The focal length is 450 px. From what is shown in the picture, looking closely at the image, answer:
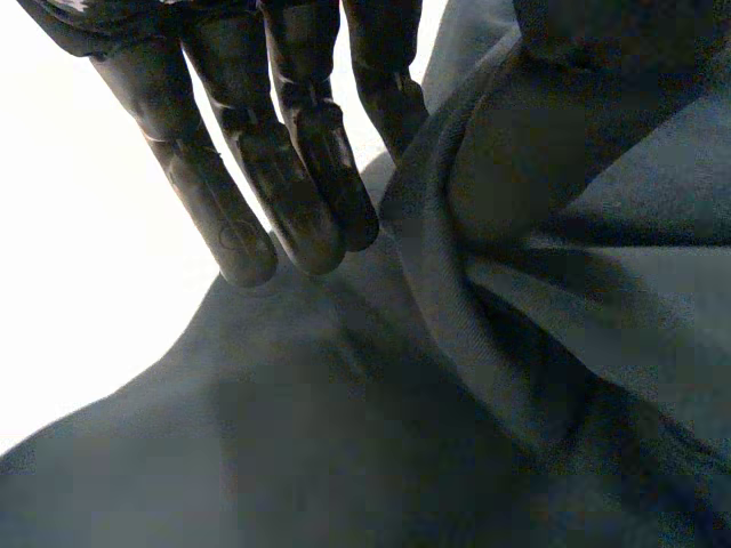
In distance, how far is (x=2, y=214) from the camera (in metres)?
0.62
